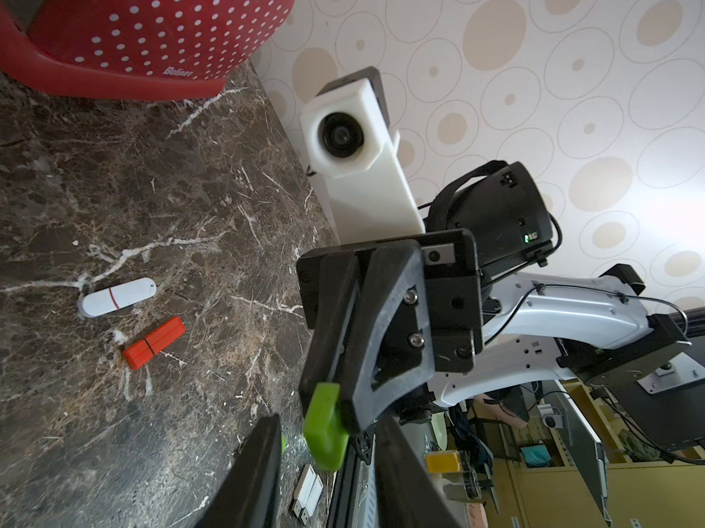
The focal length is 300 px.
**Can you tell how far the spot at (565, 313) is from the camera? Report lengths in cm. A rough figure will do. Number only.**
33

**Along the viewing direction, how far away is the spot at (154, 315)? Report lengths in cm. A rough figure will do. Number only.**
25

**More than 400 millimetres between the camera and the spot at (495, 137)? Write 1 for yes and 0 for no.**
1

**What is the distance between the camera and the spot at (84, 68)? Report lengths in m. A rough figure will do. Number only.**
0.22

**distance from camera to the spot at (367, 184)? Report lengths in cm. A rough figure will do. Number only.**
16

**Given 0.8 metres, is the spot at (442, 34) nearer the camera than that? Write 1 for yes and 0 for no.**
1

